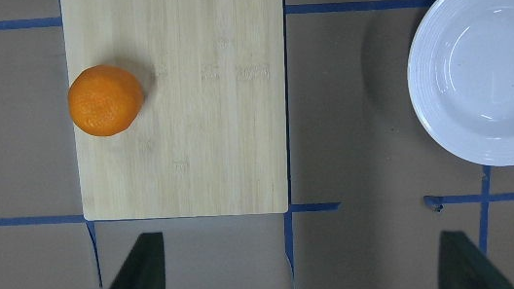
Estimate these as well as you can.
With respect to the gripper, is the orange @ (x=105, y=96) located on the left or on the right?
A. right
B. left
B
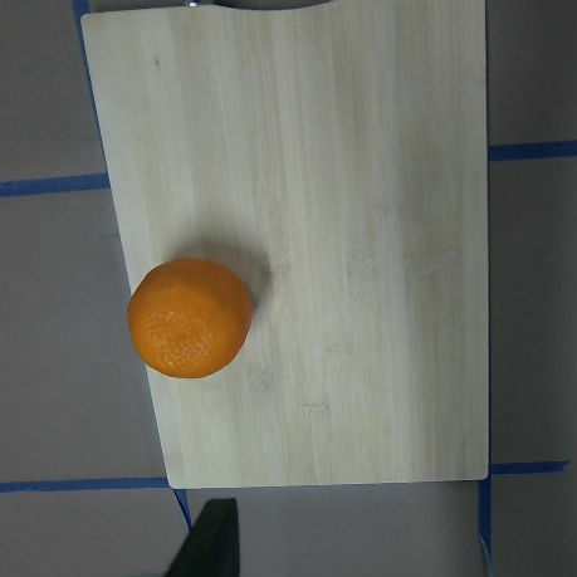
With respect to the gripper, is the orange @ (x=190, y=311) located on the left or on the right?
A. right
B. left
B
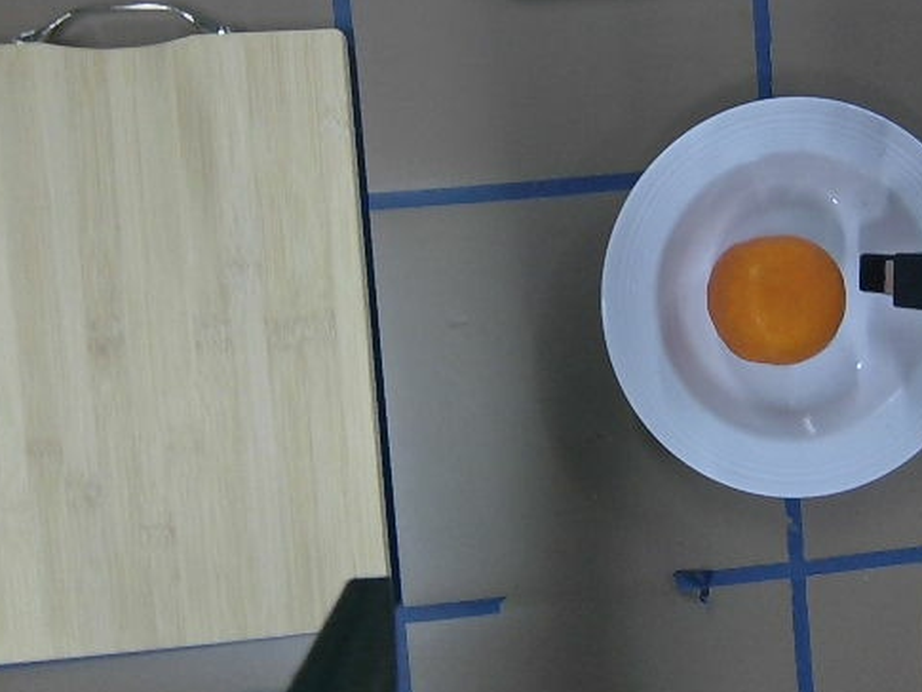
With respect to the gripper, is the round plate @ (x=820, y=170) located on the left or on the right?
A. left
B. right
B
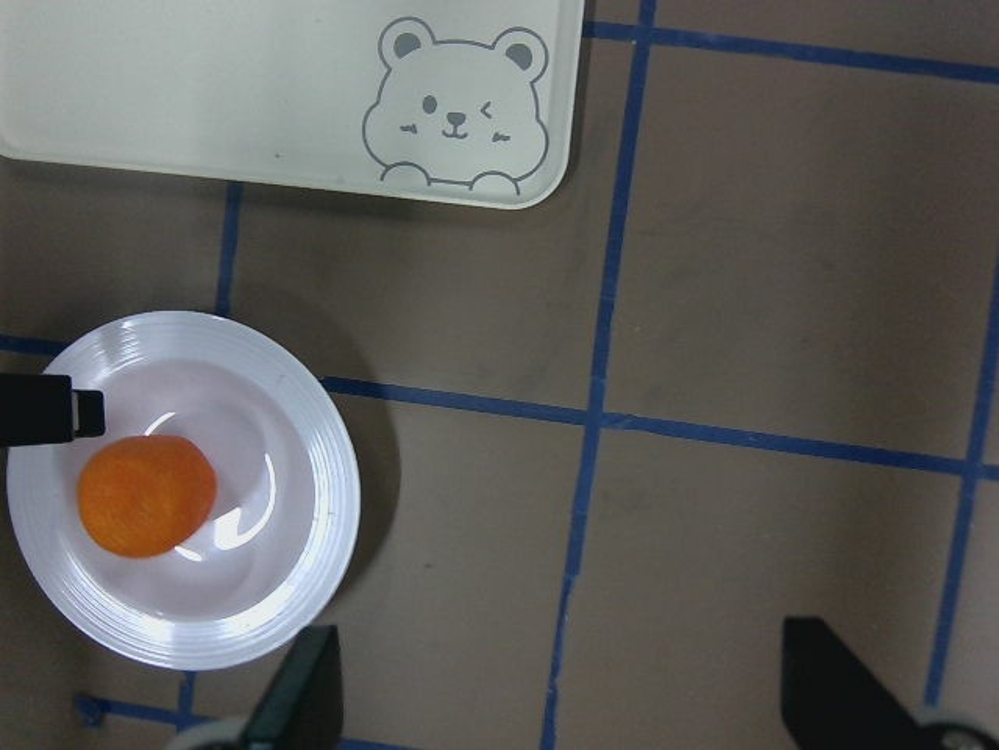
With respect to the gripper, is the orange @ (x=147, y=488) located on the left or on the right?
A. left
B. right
A
